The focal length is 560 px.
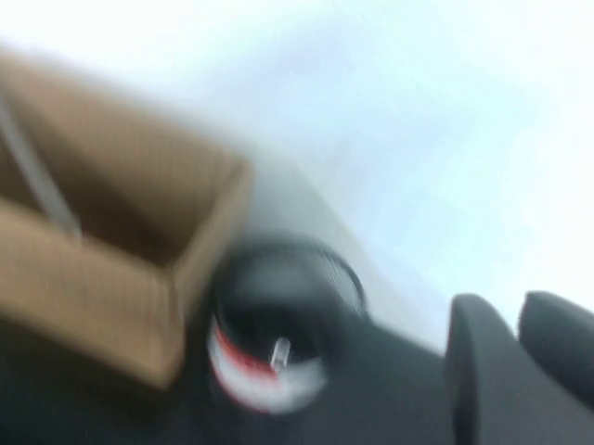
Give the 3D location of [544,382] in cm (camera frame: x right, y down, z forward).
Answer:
(3.7, 2.2, 8.1)

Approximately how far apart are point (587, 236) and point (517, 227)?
36mm

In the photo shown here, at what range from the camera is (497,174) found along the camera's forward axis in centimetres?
30.9

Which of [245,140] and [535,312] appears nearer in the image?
[535,312]

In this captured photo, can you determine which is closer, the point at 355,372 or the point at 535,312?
the point at 535,312

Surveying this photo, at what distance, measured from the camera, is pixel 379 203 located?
35.9 cm

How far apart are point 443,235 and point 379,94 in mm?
105

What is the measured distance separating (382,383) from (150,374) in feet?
0.559

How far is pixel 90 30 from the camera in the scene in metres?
0.361

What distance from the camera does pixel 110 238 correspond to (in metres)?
0.429

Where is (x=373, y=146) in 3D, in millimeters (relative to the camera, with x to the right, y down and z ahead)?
(50, -49, 330)

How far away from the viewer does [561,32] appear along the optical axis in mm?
246

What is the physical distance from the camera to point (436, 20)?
265mm

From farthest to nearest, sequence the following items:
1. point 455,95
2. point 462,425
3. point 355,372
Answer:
point 355,372 → point 455,95 → point 462,425

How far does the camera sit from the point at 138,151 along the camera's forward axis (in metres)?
0.370

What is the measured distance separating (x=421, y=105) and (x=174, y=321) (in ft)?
0.595

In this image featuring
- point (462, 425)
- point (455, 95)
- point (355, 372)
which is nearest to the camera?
point (462, 425)

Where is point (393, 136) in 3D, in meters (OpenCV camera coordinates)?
(0.060, -0.053, 0.319)

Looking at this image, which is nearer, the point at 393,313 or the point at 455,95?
the point at 455,95

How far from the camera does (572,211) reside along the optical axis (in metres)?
0.305

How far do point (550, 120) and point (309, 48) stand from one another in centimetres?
12.8

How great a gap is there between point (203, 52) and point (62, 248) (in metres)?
0.141

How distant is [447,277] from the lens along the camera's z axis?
1.238 feet
